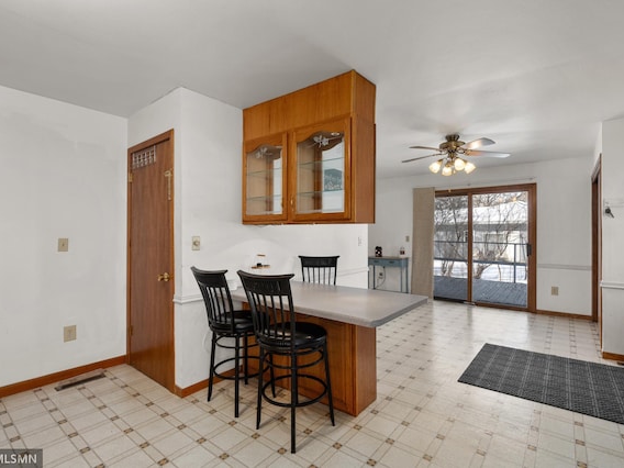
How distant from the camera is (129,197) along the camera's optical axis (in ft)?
11.0

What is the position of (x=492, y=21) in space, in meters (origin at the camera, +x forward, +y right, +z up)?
(1.75, 0.98, 1.15)

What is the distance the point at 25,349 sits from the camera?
278 centimetres

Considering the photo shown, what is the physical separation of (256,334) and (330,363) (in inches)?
25.7

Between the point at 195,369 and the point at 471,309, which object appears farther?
the point at 471,309

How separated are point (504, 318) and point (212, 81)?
5080 millimetres

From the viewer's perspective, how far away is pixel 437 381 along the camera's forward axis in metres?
2.87

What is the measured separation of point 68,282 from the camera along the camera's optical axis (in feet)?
9.87

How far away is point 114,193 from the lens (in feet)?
10.8

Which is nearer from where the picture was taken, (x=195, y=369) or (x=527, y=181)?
(x=195, y=369)

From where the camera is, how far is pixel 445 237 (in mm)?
6234

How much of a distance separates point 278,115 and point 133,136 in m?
1.53

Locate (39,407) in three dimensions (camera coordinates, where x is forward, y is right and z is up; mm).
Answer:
(2531, -2034, -1293)

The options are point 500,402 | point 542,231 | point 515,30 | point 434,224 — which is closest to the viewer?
point 515,30

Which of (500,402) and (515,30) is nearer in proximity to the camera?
(515,30)

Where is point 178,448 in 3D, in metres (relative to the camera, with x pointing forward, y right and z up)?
(2.03, -0.81, -1.31)

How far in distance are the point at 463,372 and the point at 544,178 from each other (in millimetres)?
3796

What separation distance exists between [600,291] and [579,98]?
2139 mm

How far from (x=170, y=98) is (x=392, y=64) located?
5.92ft

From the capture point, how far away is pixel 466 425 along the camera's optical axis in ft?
7.28

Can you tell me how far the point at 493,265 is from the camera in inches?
223

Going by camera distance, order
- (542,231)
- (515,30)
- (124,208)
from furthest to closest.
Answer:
(542,231) → (124,208) → (515,30)

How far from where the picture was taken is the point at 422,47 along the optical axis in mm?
2019
